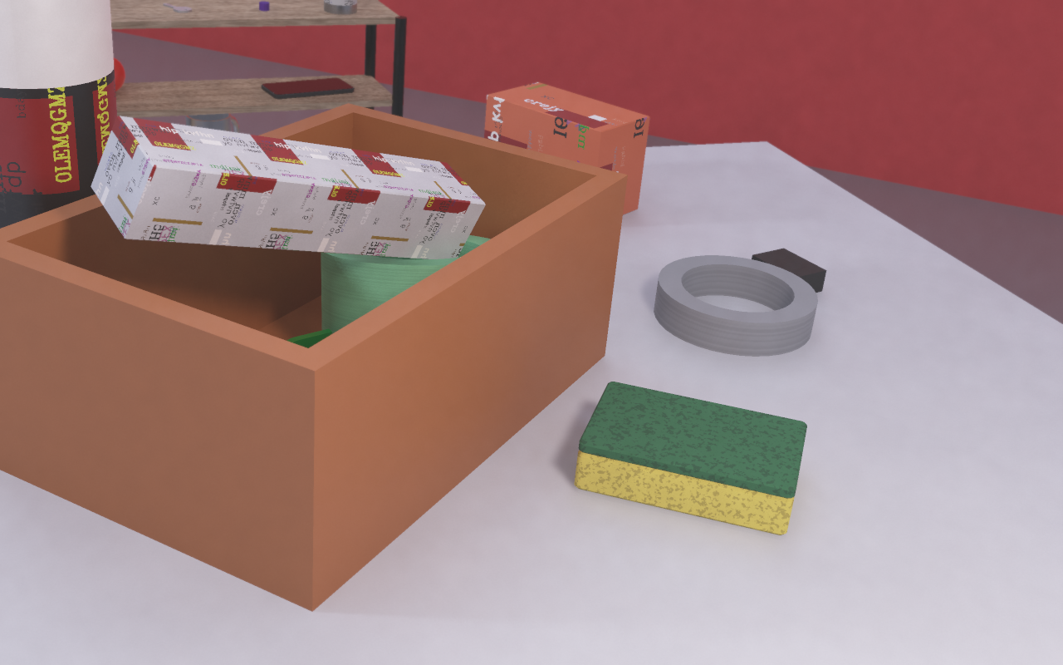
<question>how far apart the sponge at x=692, y=457 and the box at x=279, y=194
(in centimetres)</question>
<answer>24.2 cm</answer>
<question>Looking at this photo, is the spot at pixel x=879, y=49 or the sponge at x=692, y=457 farther from where the picture was taken?</question>
<answer>the spot at pixel x=879, y=49</answer>
<question>I need to know: is the spot at pixel x=668, y=460 nearer the camera than the spot at pixel x=119, y=96 is? Answer yes or no.</question>
<answer>yes</answer>
<question>Is the spot at pixel x=632, y=152 nearer to the camera than the spot at pixel x=482, y=655, or the other way round?</question>
<answer>the spot at pixel x=482, y=655</answer>
<question>Camera-wise, the spot at pixel x=540, y=529 or the spot at pixel x=696, y=181, which is closer?</question>
<answer>the spot at pixel x=540, y=529</answer>
<question>Let me know the depth of the box at x=279, y=194. (in centimetres)</question>
<answer>60.2 cm</answer>
